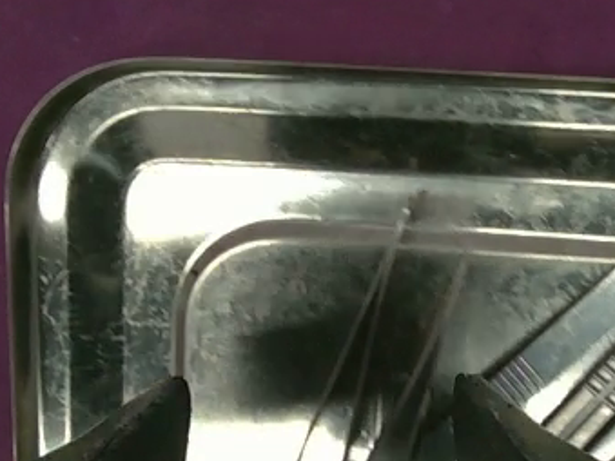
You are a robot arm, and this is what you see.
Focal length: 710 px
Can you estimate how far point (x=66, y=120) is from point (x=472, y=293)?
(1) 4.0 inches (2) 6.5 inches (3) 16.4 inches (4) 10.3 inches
1
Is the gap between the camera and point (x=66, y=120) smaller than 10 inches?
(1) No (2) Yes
2
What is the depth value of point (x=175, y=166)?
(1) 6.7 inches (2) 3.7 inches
1
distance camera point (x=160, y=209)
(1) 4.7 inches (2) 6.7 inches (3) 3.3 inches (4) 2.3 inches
2
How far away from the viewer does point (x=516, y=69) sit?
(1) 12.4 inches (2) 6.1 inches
2
